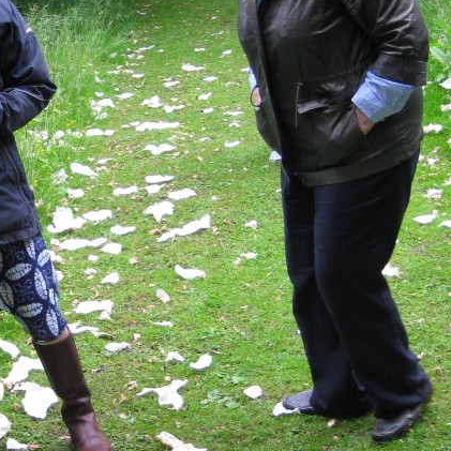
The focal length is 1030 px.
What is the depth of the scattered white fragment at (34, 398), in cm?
420.3
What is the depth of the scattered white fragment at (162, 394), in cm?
413.3
